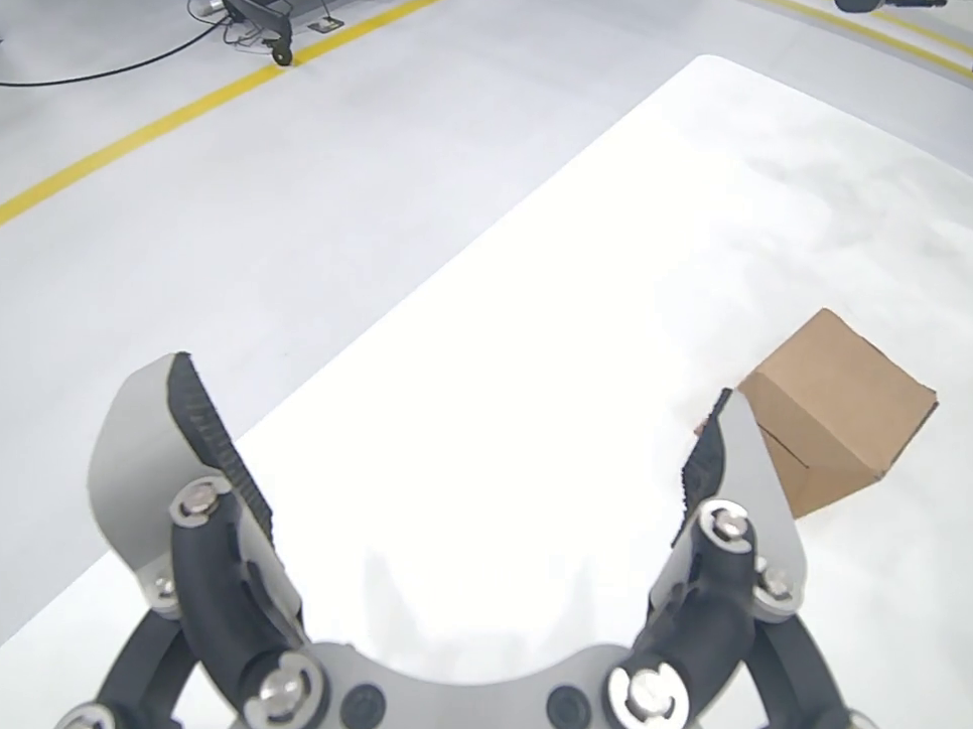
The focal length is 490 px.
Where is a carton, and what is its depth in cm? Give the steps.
Position in the image: (838, 406)
Edges: (772, 352), (883, 475)
Span in pixels = √((883 − 772)² + (475 − 352)²) = 166 px
Physical span ≈ 8.3 cm
Depth = focal length × physical span / span in pixels = 490 × 8.3 / 166 = 24.5 cm
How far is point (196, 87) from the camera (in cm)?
166.9
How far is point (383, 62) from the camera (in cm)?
179.2
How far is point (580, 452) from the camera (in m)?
0.319
